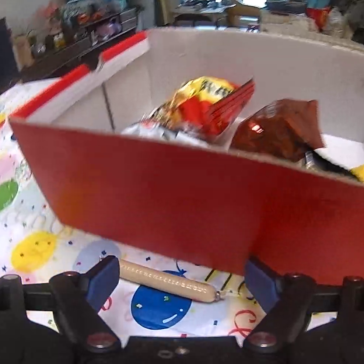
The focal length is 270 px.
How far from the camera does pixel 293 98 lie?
0.907 feet

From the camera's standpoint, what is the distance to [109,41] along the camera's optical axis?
3272 millimetres

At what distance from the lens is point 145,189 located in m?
0.138

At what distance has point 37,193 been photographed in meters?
0.248

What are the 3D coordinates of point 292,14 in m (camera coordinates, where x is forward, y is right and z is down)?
(1.905, 0.936, -1.448)

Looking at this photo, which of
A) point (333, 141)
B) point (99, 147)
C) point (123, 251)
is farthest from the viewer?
point (333, 141)

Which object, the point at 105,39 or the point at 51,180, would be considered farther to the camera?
the point at 105,39

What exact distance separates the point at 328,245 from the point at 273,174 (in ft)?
0.174

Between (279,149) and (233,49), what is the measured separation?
138mm

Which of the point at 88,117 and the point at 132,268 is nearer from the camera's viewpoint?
the point at 132,268

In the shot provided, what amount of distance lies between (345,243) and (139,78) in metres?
0.261

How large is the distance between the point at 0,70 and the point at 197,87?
7.585 ft

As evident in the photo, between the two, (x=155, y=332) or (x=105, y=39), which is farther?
(x=105, y=39)

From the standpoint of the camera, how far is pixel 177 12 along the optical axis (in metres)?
2.835

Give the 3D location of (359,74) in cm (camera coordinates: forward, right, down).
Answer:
(23.1, 18.7, -11.6)

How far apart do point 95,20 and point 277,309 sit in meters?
3.726

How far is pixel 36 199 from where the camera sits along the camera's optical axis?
9.57 inches

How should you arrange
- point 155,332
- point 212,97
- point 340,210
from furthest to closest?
point 212,97 > point 155,332 > point 340,210

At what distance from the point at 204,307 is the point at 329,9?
2273 millimetres

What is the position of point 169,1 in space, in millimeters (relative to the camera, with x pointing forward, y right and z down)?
(3959, -218, -3084)

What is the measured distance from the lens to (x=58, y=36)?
97.56 inches

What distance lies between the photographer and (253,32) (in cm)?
25.3

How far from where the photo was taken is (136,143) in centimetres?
11.7
